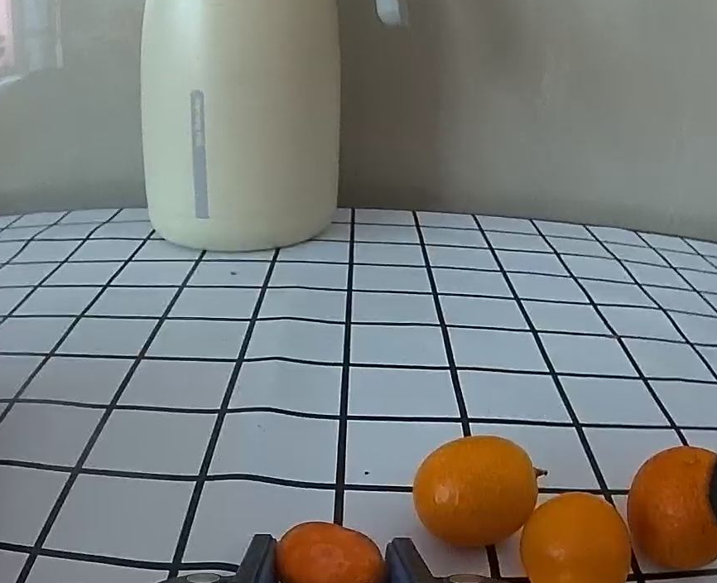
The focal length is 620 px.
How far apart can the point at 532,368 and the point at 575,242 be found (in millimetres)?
205

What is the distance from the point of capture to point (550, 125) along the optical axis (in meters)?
0.487

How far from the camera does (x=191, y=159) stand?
0.360 meters

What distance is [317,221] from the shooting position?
0.410 metres

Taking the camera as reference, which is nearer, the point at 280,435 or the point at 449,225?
the point at 280,435

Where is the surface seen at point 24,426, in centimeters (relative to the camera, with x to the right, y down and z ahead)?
(-13.3, 4.9, 21.6)

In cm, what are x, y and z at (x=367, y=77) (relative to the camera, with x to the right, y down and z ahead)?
(0.8, -17.2, 47.5)

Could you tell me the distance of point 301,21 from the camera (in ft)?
1.156

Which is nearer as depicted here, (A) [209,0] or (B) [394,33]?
(A) [209,0]

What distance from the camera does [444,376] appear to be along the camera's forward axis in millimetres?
264

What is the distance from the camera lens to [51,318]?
30.1 centimetres

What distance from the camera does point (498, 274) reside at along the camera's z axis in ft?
1.222

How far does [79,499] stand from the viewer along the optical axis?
0.596 ft

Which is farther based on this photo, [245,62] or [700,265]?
[700,265]

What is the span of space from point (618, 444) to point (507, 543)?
3.09 inches

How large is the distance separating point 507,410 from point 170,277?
0.685 feet

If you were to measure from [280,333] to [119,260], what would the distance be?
0.484 feet

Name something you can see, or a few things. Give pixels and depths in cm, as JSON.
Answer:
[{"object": "squat orange fruit", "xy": [332, 578], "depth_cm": 12.4}, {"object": "tall cream thermos jug", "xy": [243, 56], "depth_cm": 34.2}]
